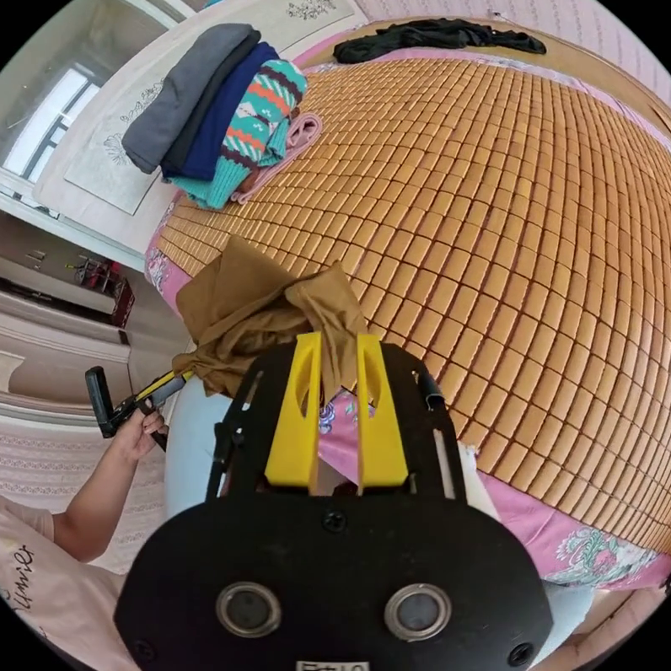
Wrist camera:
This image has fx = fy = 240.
Q: What depth does the camera see pixel (544,294) at (meters)? Use a full sentence.
A: The distance between the lens and pixel (544,294) is 0.199 m.
Q: What depth does the camera see pixel (446,476) at (meters)? Use a full sentence.
A: The distance between the lens and pixel (446,476) is 0.057 m.
Q: What depth does the camera see pixel (276,136) at (meters)? Use a full sentence.
A: The distance between the lens and pixel (276,136) is 0.413 m.
Q: What depth does the camera see pixel (126,254) at (meters)? Use a full sentence.
A: The distance between the lens and pixel (126,254) is 0.751 m.
Q: What depth does the camera see pixel (228,149) at (meters)? Use a full sentence.
A: The distance between the lens and pixel (228,149) is 0.379 m.
